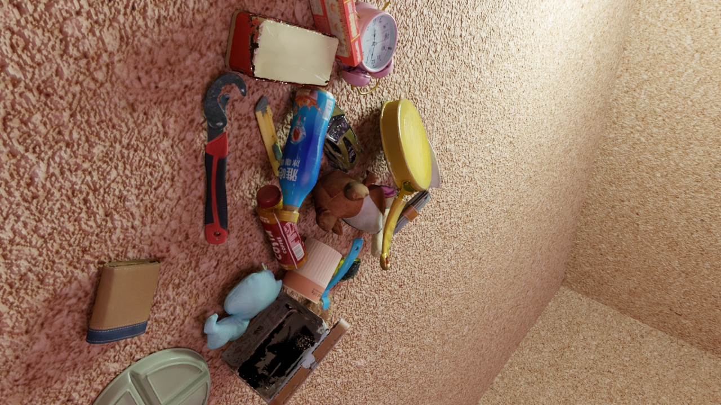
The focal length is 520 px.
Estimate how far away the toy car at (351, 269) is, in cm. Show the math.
Edges: (342, 259), (342, 281)
Real size ≈ 4.8 cm
Apparent size = 281 − 259 = 22 px
Distance from the camera = focal length × real size / apparent size = 520 × 4.8 / 22 = 113.5 cm
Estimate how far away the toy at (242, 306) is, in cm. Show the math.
Edges: (274, 274), (207, 346)
Real size ≈ 17.3 cm
Apparent size = √((274 − 207)² + (346 − 274)²) = 98 px
Distance from the camera = focal length × real size / apparent size = 520 × 17.3 / 98 = 91.8 cm
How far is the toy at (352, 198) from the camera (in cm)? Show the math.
Edges: (311, 193), (394, 193)
Real size ≈ 16.2 cm
Apparent size = 394 − 311 = 83 px
Distance from the camera = focal length × real size / apparent size = 520 × 16.2 / 83 = 101.5 cm
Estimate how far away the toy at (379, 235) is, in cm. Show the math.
Edges: (388, 197), (373, 256)
Real size ≈ 13.5 cm
Apparent size = √((388 − 373)² + (256 − 197)²) = 61 px
Distance from the camera = focal length × real size / apparent size = 520 × 13.5 / 61 = 115.1 cm
